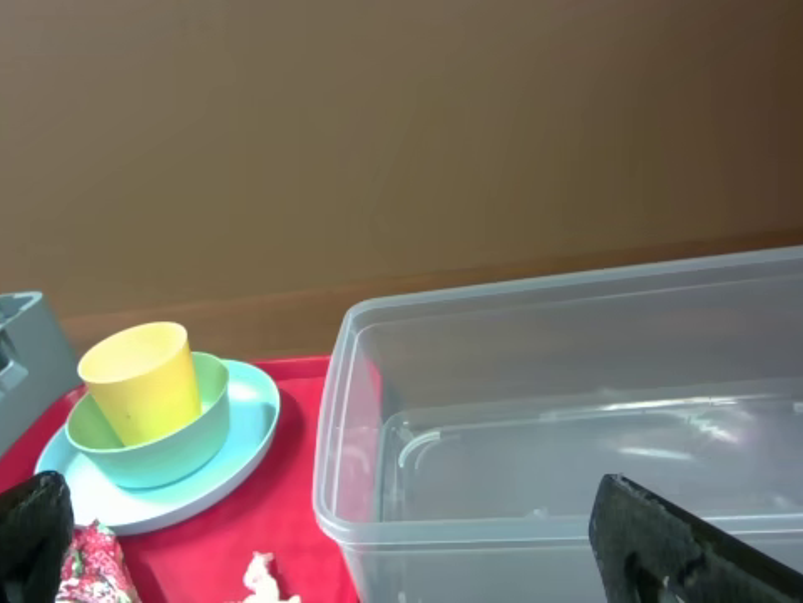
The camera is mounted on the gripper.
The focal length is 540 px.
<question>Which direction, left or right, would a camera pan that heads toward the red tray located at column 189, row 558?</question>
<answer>left</answer>
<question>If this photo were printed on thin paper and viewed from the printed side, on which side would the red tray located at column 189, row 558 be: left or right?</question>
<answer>left</answer>
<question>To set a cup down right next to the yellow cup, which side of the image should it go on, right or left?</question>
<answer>left</answer>
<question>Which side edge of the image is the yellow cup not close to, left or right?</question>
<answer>right</answer>
